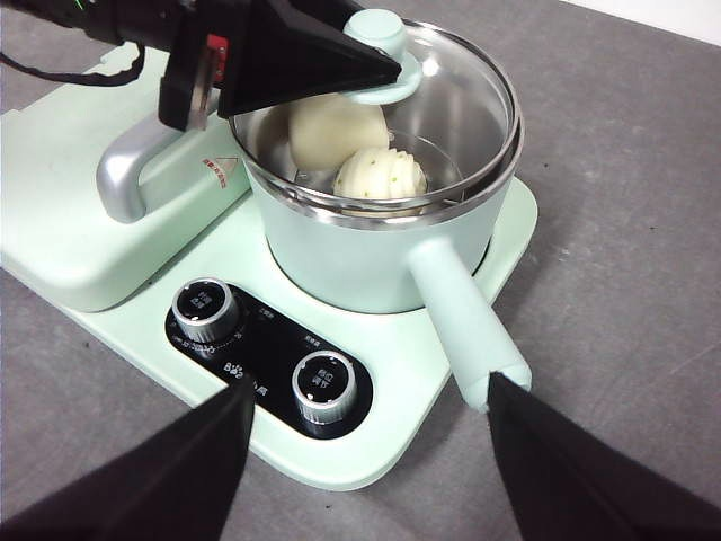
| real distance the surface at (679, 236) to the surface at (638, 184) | 0.061 m |
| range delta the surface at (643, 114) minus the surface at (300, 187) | 0.263 m |
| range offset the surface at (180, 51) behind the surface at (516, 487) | 0.116 m |
